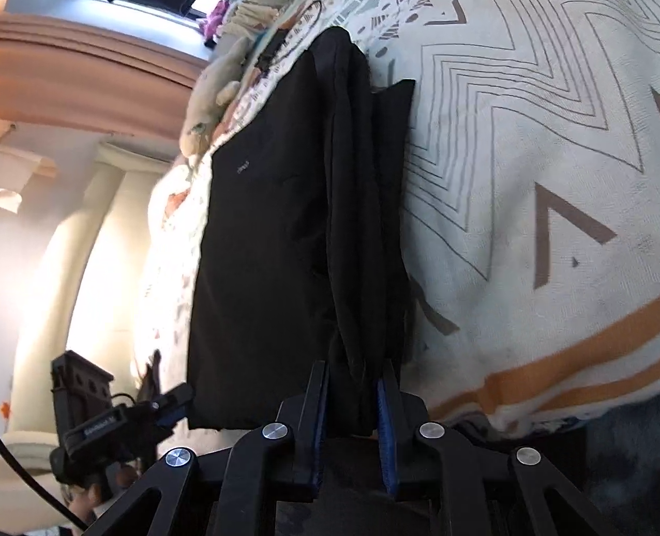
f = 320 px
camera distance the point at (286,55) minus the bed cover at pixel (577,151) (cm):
50.1
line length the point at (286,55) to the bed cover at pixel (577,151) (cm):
68.8
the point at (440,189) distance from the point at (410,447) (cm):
12.3
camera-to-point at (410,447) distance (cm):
6.8
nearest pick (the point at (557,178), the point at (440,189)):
point at (557,178)
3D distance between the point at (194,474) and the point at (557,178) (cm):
15.7
